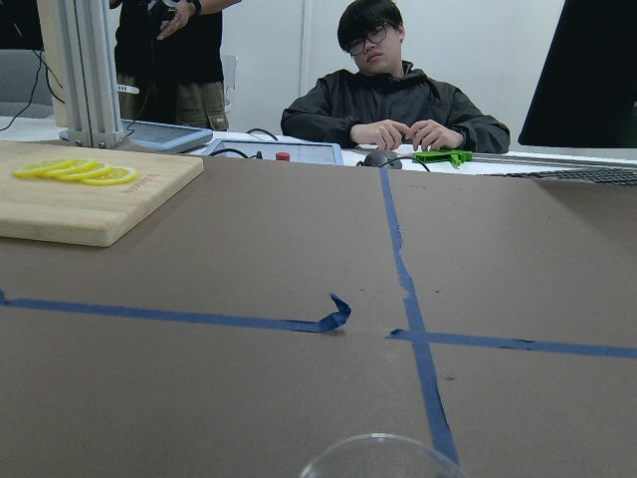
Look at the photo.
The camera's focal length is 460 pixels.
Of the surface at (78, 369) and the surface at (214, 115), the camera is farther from the surface at (214, 115).
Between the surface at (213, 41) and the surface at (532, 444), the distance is 1.69 m.
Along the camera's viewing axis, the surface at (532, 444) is 0.21 m out.
